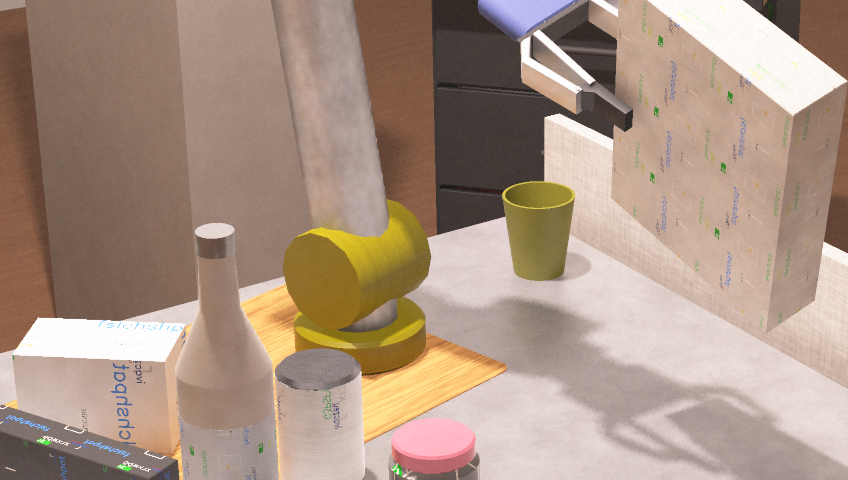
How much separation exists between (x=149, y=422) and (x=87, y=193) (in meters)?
1.565

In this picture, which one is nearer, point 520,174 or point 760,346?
point 760,346

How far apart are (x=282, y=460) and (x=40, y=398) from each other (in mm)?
235

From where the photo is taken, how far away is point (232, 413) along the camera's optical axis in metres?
1.672

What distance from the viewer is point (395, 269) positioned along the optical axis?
2071mm

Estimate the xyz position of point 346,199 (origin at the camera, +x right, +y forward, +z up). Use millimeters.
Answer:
(-73, 2044, 38)

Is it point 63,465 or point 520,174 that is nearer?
point 63,465

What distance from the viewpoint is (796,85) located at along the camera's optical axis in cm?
163.4

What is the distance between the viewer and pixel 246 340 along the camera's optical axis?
1672 mm

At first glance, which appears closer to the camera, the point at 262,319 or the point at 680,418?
the point at 680,418

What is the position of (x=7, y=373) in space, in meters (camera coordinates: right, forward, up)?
(-0.403, 2.108, -0.129)

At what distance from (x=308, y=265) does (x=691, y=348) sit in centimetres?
38.3

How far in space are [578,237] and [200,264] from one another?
2.795 ft

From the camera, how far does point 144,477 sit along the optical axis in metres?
1.751

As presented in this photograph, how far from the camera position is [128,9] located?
10.309 feet

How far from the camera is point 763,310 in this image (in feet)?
5.893

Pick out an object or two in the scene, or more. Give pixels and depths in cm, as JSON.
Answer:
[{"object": "jar", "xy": [434, 451], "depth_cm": 165.6}, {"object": "can", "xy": [320, 416], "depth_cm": 183.8}]

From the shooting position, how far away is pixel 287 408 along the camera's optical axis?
1846 millimetres
